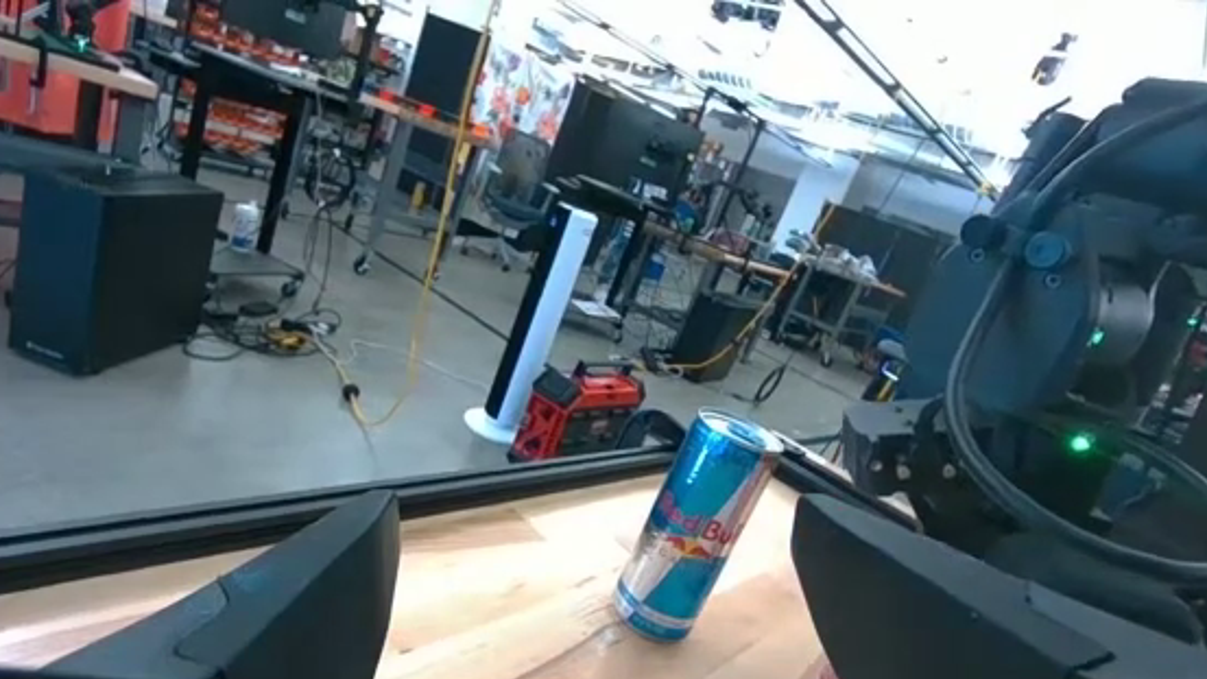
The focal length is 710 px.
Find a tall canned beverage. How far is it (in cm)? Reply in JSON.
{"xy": [730, 450], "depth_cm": 37.9}
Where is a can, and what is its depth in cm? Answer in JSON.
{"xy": [249, 215], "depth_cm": 317.1}
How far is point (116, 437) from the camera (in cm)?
184.0
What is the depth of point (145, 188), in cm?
209.9
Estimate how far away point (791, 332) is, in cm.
498.4
